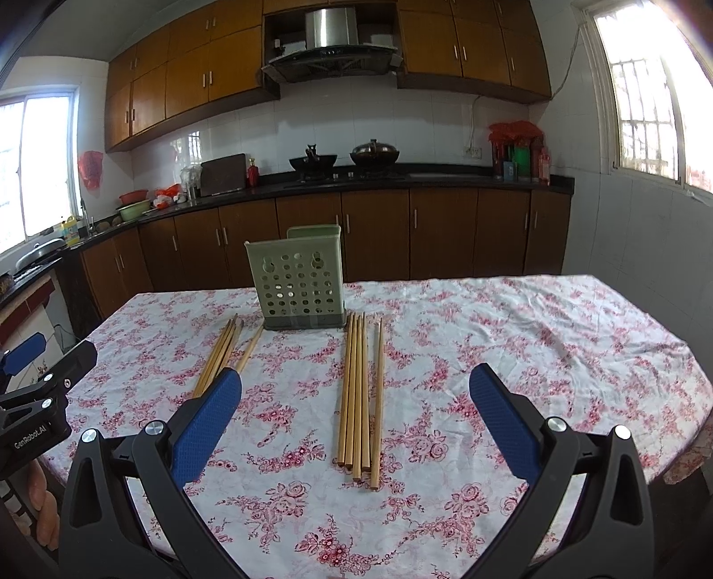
Question: How far is the surface at <197, 140> located from the floral tablecloth at <513, 334>, in inches?
Answer: 97.8 inches

Question: Which one's further back, the dark kitchen counter at <446, 178> or the floral tablecloth at <513, 334>?
Answer: the dark kitchen counter

Question: How far away from the viewer does the surface at <482, 228> sit, in inches?
Answer: 58.9 inches

Question: Say whether the surface at <247, 509> sits closer to the lens than the green perforated utensil holder at <299, 281> does. Answer yes or no.
Answer: yes

Question: Find out if the surface at <189, 319> is farther than 9 inches from the camera
Answer yes or no.
Answer: yes

Question: Could you estimate how much farther the surface at <364, 284> is from the camera than the surface at <455, 364>, in inches?
Answer: 8.8 inches

Question: Which of the surface at <197, 140> and the surface at <340, 202> is the camera farther from?
Answer: the surface at <197, 140>

